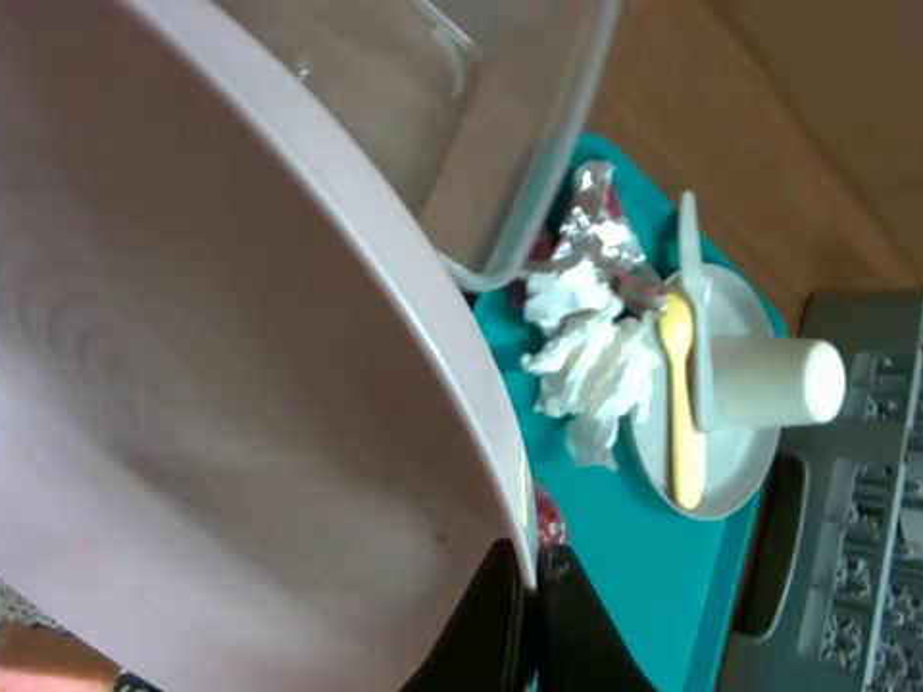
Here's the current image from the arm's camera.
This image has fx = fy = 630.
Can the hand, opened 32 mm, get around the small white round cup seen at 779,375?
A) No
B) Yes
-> A
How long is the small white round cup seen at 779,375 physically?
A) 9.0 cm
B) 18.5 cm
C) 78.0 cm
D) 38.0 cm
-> A
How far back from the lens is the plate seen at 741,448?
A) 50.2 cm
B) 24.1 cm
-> A
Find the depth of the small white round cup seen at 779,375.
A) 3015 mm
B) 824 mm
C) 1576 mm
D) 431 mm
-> D
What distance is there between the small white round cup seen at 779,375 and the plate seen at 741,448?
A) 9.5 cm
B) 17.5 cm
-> A
